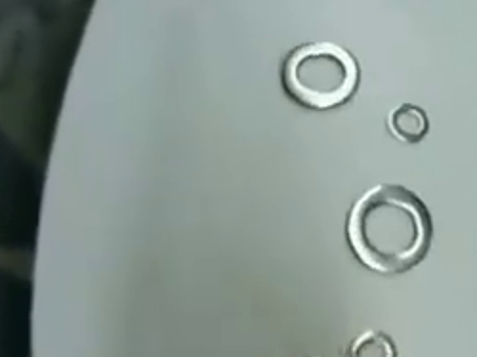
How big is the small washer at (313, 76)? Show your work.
Actual span ≈ 3.4 cm
Opposite edges: (283, 76), (357, 76)
Apparent span = 357 − 283 = 74 px
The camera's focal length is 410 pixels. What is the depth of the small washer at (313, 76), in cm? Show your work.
Distance from the camera = focal length × actual span ÷ apparent span = 410 × 3.4 ÷ 74 = 18.8 cm
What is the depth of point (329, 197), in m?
0.16
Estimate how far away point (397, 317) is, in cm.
15.1
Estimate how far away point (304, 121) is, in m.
0.17
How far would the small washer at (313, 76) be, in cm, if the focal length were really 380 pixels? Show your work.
Distance from the camera = focal length × actual span ÷ apparent span = 380 × 3.4 ÷ 74 = 17.5 cm
